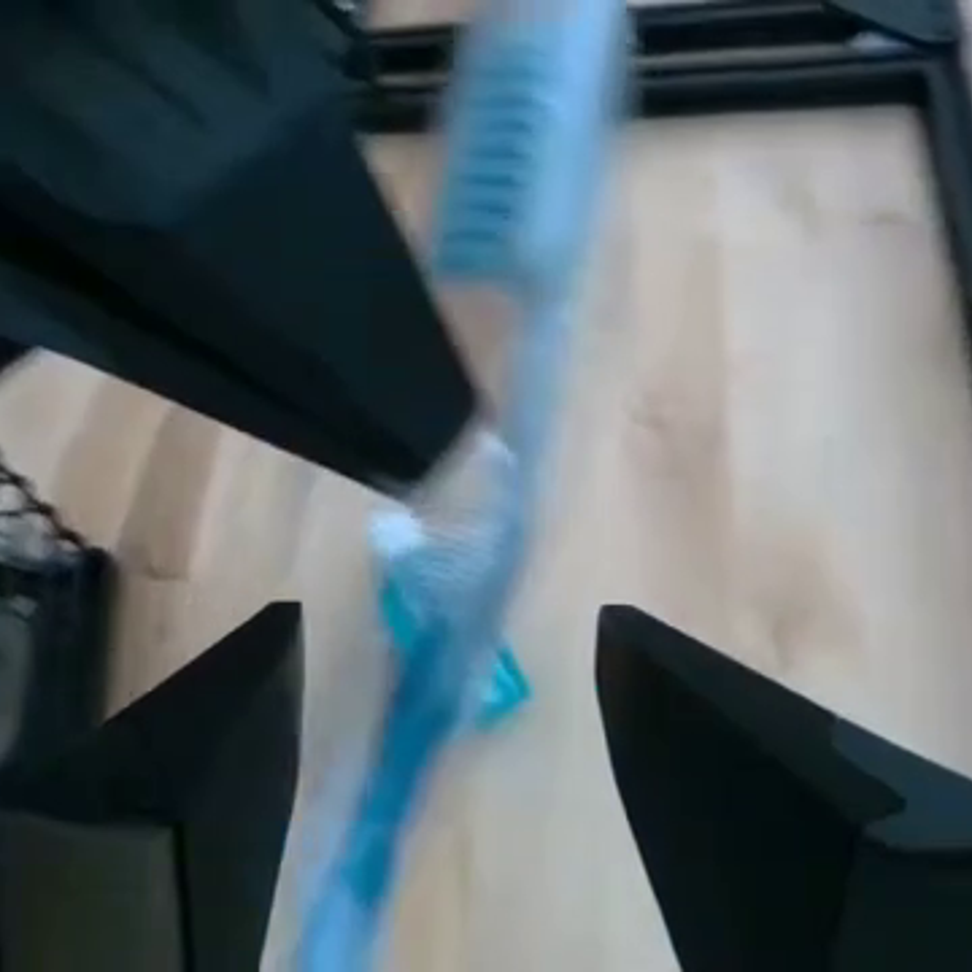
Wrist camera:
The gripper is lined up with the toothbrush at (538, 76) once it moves one centimetre right and six centimetres up.
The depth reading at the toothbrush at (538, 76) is nine centimetres.
